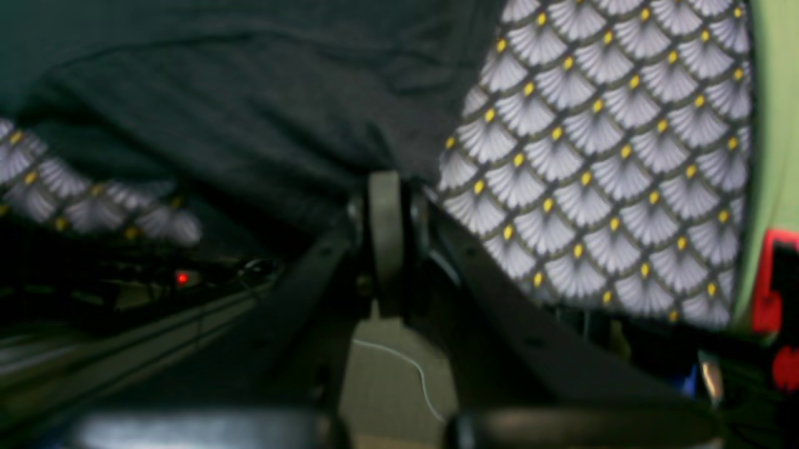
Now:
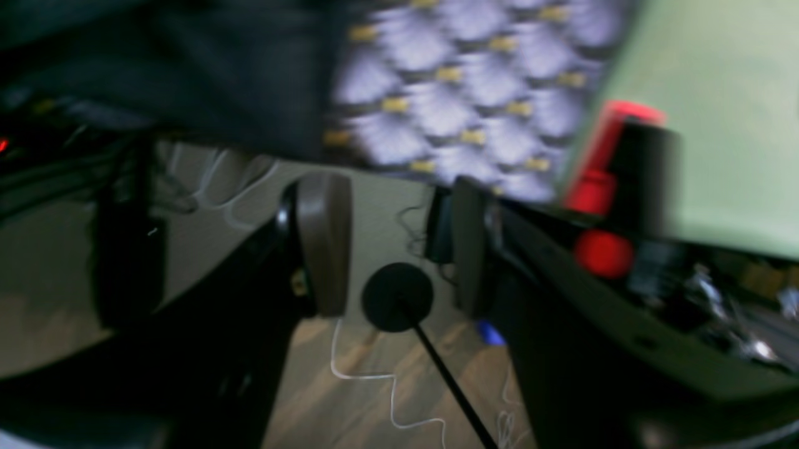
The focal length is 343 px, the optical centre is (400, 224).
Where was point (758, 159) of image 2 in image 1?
out of view
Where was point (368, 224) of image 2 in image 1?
hidden
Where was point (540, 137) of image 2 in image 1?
[709, 266]
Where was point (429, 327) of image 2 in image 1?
out of view
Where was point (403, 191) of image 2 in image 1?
hidden
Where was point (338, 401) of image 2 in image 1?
out of view
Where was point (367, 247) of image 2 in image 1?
hidden
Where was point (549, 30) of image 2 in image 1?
[698, 184]
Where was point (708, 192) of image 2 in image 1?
out of view
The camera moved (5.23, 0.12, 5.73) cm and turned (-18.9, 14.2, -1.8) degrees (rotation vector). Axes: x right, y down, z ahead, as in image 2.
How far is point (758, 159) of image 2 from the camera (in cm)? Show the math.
Same point in image 1: out of view, so can't triangulate
Depth by eye ≈ 21.8 cm
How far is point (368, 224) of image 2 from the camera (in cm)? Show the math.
Same point in image 1: hidden, so can't triangulate
Depth by eye ≈ 90.6 cm
